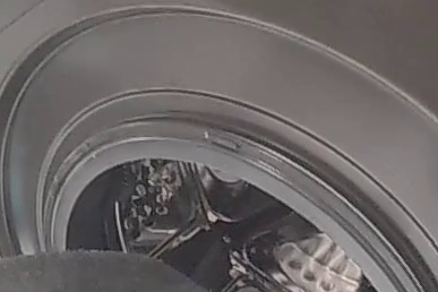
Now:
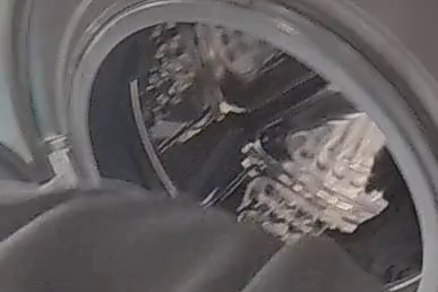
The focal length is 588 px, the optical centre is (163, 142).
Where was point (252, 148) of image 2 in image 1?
[240, 258]
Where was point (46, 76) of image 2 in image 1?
[27, 197]
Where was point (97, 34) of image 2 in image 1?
[78, 163]
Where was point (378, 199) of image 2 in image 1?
out of view
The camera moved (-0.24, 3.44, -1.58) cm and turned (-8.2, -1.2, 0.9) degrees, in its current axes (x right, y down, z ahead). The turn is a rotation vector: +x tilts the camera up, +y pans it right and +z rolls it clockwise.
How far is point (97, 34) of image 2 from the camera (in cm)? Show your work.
Match in image 1: (78, 163)
Lens distortion: small
Corrected for the turn = (78, 163) rotated by (8.2, 1.2, -0.9) degrees = (90, 80)
Parallax in y = 80 - 34 = 46 px
Pixels from centre = 80 - 142 = -62 px
Depth = (focal length × move down - pixels from centre × move ahead) / parallax = (588 × 3.44 - (-62) × (-1.58)) / 46 = (2022.72 - 97.96) / 46 = 1924.76 / 46 = 41.8 cm
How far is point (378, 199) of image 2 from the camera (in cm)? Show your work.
Match in image 1: out of view, so can't triangulate
Depth by eye ≈ 67.4 cm
